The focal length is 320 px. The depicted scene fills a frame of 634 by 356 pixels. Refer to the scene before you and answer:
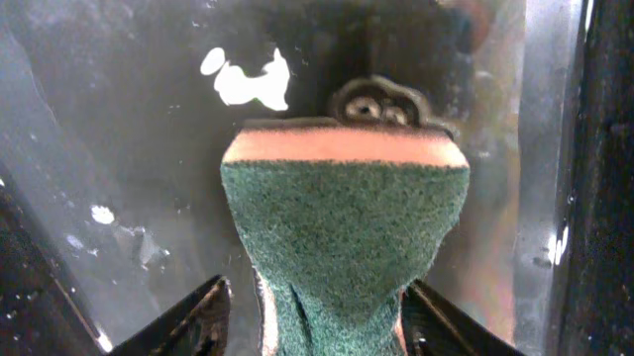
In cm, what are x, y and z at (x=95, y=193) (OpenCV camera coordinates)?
(-7.0, 0.5, 10.2)

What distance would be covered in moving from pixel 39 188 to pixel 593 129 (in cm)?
16.3

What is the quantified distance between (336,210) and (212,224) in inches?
1.98

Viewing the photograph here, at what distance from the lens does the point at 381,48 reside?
0.08 metres

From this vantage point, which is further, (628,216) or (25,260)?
(25,260)

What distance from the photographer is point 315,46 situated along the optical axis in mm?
83

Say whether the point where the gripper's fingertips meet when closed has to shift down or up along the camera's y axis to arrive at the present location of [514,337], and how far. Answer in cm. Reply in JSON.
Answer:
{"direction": "down", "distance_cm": 2.6}

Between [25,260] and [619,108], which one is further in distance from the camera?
[25,260]

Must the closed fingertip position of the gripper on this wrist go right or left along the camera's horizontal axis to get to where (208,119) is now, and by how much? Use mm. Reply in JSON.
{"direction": "left", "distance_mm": 30}

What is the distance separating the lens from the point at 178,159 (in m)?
0.10

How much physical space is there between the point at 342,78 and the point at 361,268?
0.05 meters

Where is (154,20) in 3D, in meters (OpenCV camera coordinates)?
(-0.041, -0.040, 0.081)

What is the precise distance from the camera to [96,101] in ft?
0.29

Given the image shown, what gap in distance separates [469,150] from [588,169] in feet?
0.10

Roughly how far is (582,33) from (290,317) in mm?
105

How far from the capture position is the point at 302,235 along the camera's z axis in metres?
0.08

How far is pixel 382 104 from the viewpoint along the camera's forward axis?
87 mm

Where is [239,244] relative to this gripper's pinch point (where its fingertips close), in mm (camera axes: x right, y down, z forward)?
(-25, -12, 13)

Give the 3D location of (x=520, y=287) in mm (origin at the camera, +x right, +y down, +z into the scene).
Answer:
(72, 39, 111)

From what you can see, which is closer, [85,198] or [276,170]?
[276,170]

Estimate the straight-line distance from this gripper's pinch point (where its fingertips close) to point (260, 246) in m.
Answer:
0.03

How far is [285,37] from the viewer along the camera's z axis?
0.269 feet

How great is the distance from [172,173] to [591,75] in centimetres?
11.7

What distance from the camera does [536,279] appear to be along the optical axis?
0.360 feet

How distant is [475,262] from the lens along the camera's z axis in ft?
0.35
